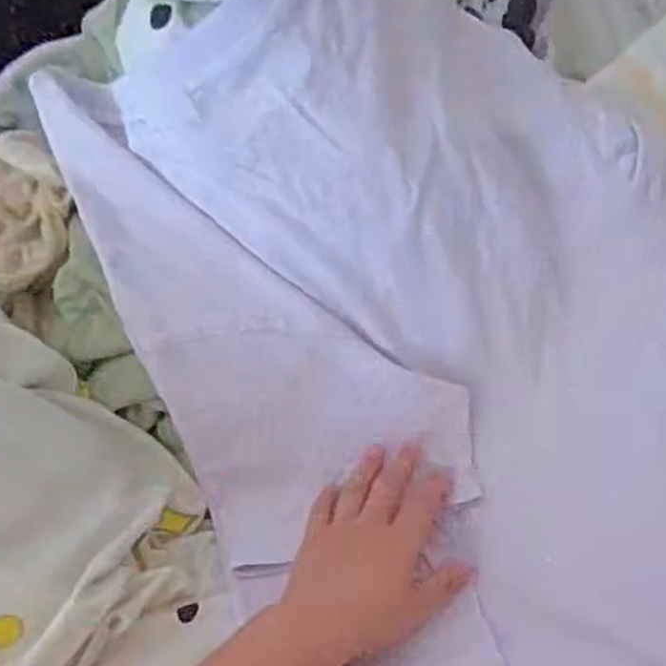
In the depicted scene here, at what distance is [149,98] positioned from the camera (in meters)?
0.493

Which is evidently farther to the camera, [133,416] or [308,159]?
[133,416]

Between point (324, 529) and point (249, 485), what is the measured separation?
7.6 centimetres

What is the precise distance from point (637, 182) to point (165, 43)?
0.288 metres

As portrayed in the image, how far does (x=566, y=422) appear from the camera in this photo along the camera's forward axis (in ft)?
1.552

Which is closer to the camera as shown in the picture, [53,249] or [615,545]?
[615,545]

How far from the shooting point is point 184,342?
0.500 meters

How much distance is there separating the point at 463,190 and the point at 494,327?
88 millimetres

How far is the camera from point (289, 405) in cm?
50.8

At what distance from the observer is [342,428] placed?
508 mm

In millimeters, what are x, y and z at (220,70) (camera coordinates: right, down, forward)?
(-52, -132, 457)

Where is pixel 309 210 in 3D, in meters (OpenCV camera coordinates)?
(-0.009, -0.067, 0.477)

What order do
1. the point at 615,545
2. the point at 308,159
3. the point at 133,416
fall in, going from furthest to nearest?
the point at 133,416 → the point at 308,159 → the point at 615,545

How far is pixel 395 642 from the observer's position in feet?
1.354

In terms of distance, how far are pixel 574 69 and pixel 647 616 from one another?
470 mm

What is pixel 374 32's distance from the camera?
0.454 m

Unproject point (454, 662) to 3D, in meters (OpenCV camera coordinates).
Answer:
(0.068, 0.189, 0.396)

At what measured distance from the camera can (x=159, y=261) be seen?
0.502 meters

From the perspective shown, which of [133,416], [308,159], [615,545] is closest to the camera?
[615,545]

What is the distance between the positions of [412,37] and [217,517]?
31.8 centimetres

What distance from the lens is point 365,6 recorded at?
452 millimetres

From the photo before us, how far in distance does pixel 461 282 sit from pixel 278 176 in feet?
0.410
